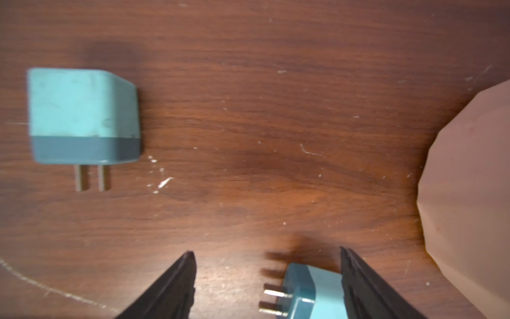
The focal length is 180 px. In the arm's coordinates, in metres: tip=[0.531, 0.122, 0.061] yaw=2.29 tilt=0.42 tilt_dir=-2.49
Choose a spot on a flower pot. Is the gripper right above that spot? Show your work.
Flower pot: pixel (468, 193)
Spot straight below the gripper: (264, 233)
Offset right in the image ≈ 0.110 m
Offset up in the image ≈ 0.035 m
Image right, in the arm's axes = (cos(yaw), sin(yaw)) = (cos(2.29), sin(2.29)) = (-0.659, 0.752)
Image up, in the arm's axes = (-sin(yaw), cos(yaw)) = (-0.752, -0.659)
Move = offset right × image right + offset up × image up = 0.110 × (-0.659, 0.752) + 0.035 × (-0.752, -0.659) = (-0.099, 0.060) m
Target = tip + move = (0.531, 0.122) + (-0.099, 0.060) = (0.432, 0.182) m
Length of the move = √((-0.099)² + 0.060²) = 0.116 m
Lined up (within 0.02 m)? 0.116 ≥ 0.02, so no
